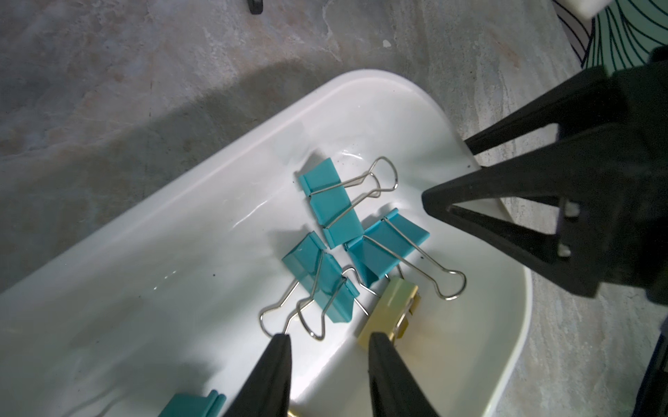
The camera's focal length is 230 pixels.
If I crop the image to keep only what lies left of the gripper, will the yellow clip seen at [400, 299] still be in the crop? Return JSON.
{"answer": "no"}
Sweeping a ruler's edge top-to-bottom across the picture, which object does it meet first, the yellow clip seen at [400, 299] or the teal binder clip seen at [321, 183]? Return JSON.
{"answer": "the teal binder clip"}
